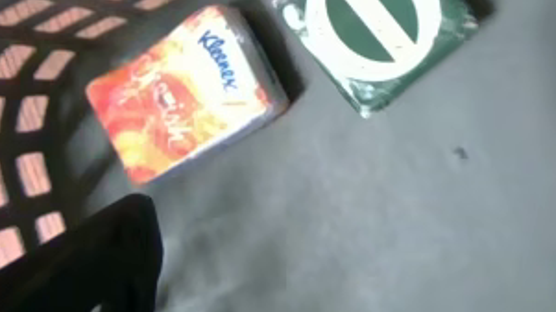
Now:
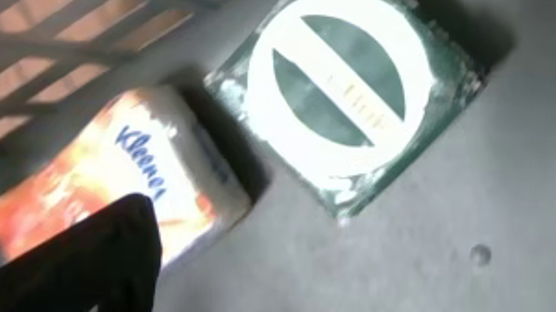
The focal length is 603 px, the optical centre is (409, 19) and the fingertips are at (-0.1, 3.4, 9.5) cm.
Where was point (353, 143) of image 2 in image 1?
[378, 59]
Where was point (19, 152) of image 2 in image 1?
[112, 46]
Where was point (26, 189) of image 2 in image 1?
[123, 71]
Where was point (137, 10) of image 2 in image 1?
out of view
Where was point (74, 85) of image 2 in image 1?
out of view
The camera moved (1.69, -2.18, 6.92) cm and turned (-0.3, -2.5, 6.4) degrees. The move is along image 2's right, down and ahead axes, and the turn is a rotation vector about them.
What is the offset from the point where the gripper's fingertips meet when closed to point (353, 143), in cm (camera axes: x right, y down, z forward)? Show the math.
Match in image 1: (378, 59)
Lens distortion: small
With the camera's turn undone = (378, 59) rotated by (0.3, 2.5, -6.4) degrees = (409, 58)
Shift in y = 58 − 143 = -85 px
Pixels from centre = 58 − 19 = 39 px
Depth = (focal length × move down − pixels from centre × move ahead) / shift = (603 × (-2.18) − 39 × 6.92) / (-85) = (-1314.54 − 269.88) / (-85) = -1584.42 / (-85) = 18.6 cm
Right of the camera = (x − centre x) × depth / focal length = (353 − 409) × 18.6 / 603 = -1.7 cm
Down from the camera = (y − centre y) × depth / focal length = (143 − 19) × 18.6 / 603 = 3.8 cm
Offset = (right, down, depth) − fingertips = (-1.7, 3.8, 18.6) − (-0.1, 3.4, 9.5) = (-1.6, 0.4, 9.1) cm
Is that point where the fingertips would close? no
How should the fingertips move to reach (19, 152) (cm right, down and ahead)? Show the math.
Match in image 1: (112, 46)
Lens distortion: small
With the camera's turn undone = (112, 46) rotated by (0.3, 2.5, -6.4) degrees = (149, 73)
Shift in x = 149 − 19 = 130 px
Pixels from centre = 149 − 409 = -260 px
Depth = (focal length × move right − pixels from centre × move ahead) / shift = (603 × 1.69 − (-260) × 6.92) / 130 = (1019.07 − (-1799.2)) / 130 = 2818.27 / 130 = 21.7 cm
Right of the camera ≈ -14.2 cm
Down from the camera ≈ 4.9 cm
Offset = (right, down, depth) − fingertips = (-14.2, 4.9, 21.7) − (-0.1, 3.4, 9.5) = (-14.1, 1.5, 12.2) cm
Is that point where the fingertips would close? no
